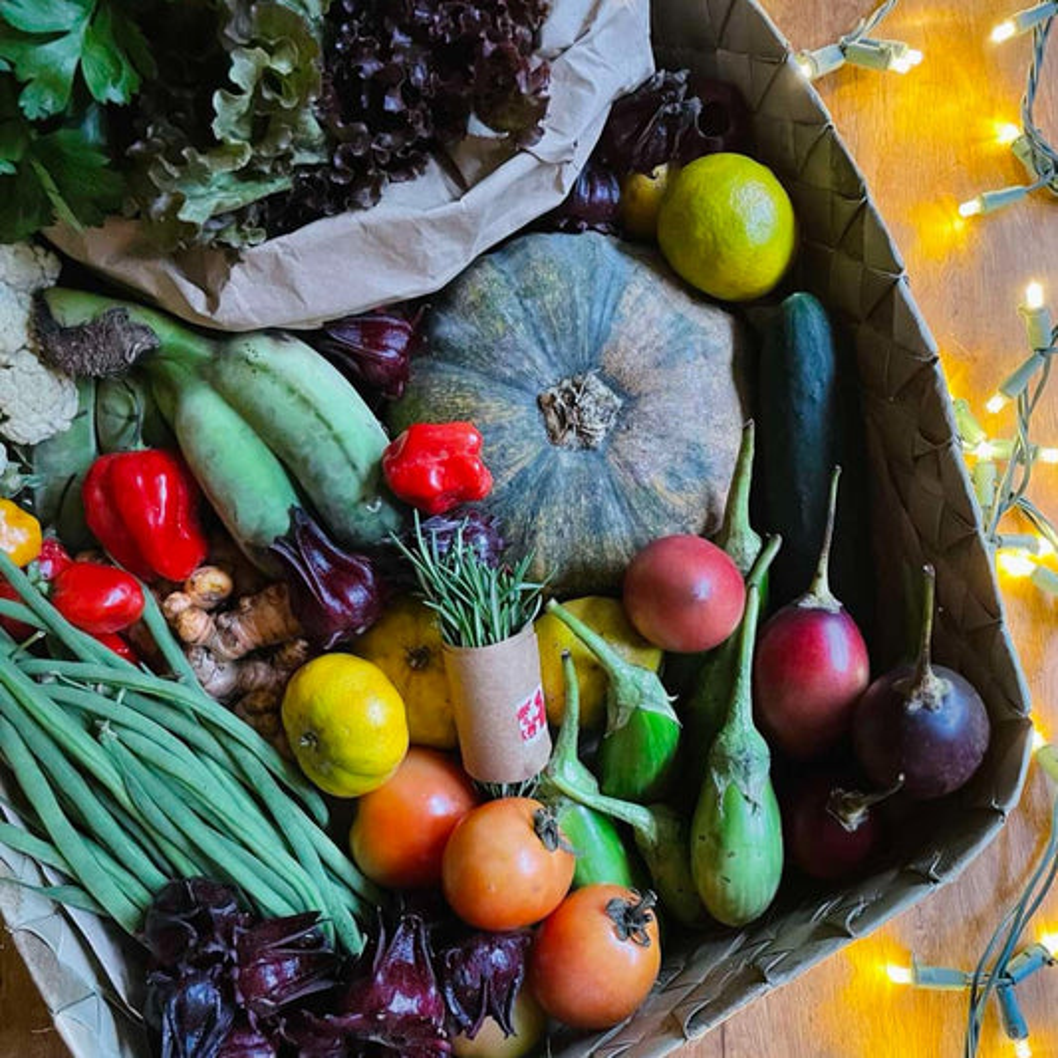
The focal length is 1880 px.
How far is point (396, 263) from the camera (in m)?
0.937
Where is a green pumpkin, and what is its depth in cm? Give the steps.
Location: (584, 397)
Endpoints: (497, 251), (667, 532)
Span in pixels = sqrt((667 - 497)^2 + (532 - 251)^2) = 328 px
Actual span ≈ 17.3 cm
Distance from the camera = focal length * actual span / span in pixels = 1880 * 17.3 / 328 = 99.2 cm
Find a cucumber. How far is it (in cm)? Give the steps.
Location: (812, 455)
Endpoints: (793, 296), (864, 630)
Span in pixels = sqrt((864 - 793)^2 + (630 - 296)^2) = 341 px
Actual span ≈ 18.0 cm
Distance from the camera = focal length * actual span / span in pixels = 1880 * 18.0 / 341 = 99.2 cm
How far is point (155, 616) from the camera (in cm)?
93.9
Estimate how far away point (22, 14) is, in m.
0.823
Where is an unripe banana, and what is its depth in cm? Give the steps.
Location: (312, 429)
Endpoints: (241, 336), (390, 530)
Span in pixels = sqrt((390 - 241)^2 + (530 - 336)^2) = 245 px
Actual span ≈ 12.3 cm
Distance from the camera = focal length * actual span / span in pixels = 1880 * 12.3 / 245 = 94.4 cm
